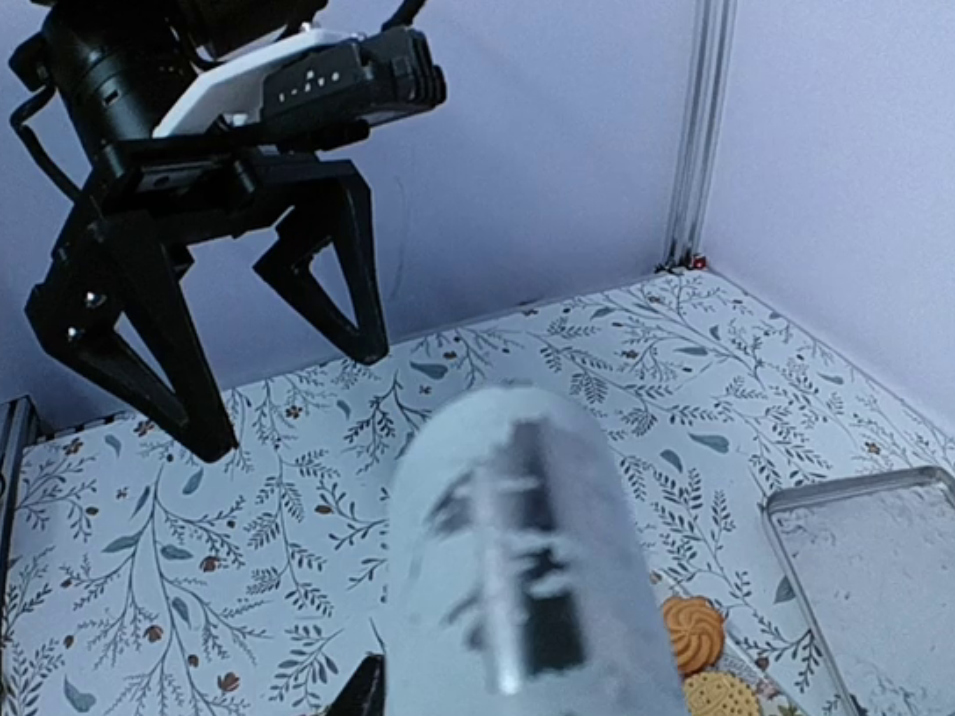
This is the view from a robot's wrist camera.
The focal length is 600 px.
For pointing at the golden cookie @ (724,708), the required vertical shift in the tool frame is down.
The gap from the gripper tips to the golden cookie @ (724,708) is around 21.5 cm.
